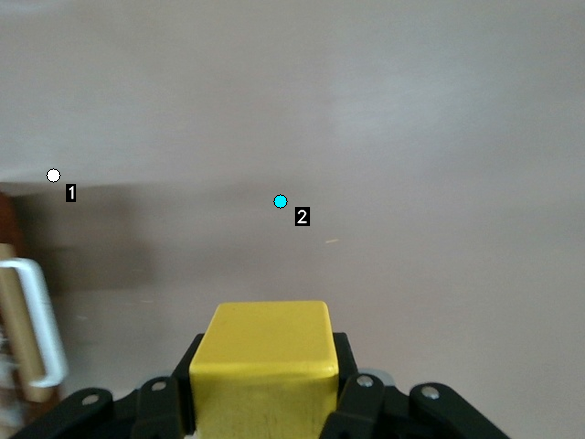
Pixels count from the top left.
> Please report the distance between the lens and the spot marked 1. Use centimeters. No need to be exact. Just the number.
54
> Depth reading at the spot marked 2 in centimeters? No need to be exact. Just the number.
53
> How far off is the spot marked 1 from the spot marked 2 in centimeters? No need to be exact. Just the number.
35
